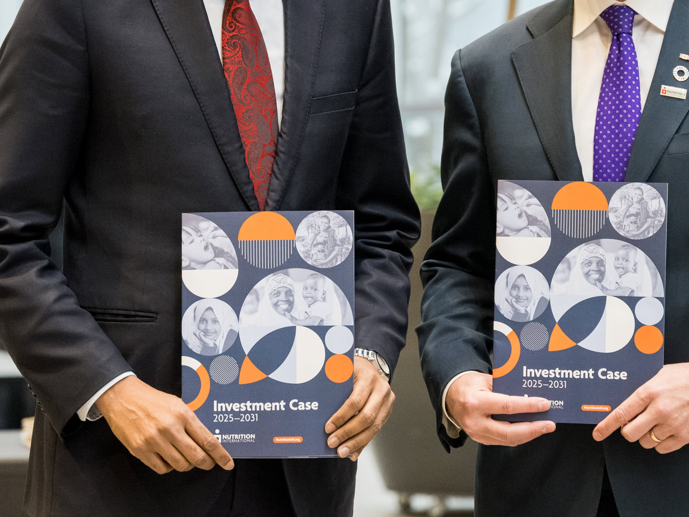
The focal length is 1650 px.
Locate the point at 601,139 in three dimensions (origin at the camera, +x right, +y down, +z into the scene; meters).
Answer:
(0.29, -0.14, 1.88)

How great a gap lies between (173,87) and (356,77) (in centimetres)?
23

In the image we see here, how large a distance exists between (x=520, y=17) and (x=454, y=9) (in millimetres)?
6295

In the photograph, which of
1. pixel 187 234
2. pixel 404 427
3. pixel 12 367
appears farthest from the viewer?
pixel 12 367

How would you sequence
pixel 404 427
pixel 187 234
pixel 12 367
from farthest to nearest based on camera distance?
pixel 12 367, pixel 404 427, pixel 187 234

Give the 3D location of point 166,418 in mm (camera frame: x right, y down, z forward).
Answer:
(-187, 168, 1774)

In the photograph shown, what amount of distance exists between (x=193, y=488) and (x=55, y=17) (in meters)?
0.55

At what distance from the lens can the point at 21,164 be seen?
6.07 feet

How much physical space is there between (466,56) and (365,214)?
23cm

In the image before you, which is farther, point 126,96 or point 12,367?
point 12,367

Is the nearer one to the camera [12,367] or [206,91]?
[206,91]

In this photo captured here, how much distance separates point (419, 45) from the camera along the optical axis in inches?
332

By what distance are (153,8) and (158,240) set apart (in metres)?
0.27

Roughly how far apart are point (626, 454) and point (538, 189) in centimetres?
31

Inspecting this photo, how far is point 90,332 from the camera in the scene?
182cm

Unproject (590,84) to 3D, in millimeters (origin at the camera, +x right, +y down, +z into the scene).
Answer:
(287, -202, 1913)

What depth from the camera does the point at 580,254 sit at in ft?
5.87

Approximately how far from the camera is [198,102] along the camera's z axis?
1873 mm

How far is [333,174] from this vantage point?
76.4 inches

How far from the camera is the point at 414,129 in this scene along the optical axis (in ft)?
27.9

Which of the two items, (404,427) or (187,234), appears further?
(404,427)

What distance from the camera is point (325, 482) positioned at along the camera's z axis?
75.9 inches

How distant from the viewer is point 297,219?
1812 mm
